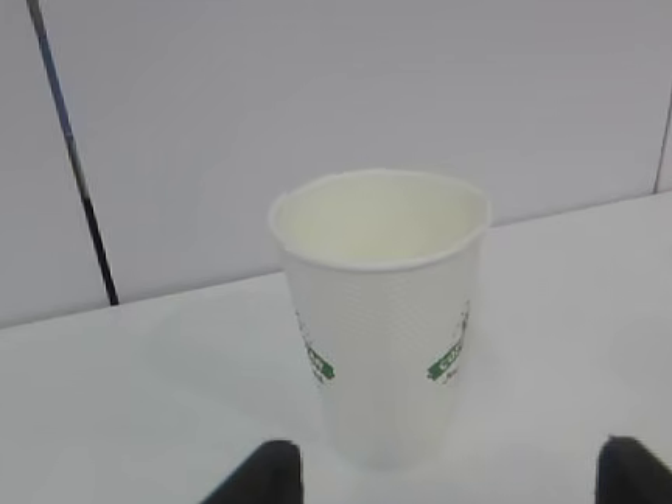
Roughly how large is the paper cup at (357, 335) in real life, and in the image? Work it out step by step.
Actual span: about 13.4 cm
Edges: (337, 445), (388, 171)
Apparent span = sqrt((388 - 337)^2 + (445 - 171)^2) = 279 px
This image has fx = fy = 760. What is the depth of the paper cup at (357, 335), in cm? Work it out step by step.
Depth = focal length * actual span / apparent span = 760 * 13.4 / 279 = 36.5 cm
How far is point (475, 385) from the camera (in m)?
0.42
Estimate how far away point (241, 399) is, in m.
0.42
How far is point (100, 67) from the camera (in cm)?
43.0
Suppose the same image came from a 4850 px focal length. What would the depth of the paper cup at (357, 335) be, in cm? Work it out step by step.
Depth = focal length * actual span / apparent span = 4850 * 13.4 / 279 = 232.9 cm
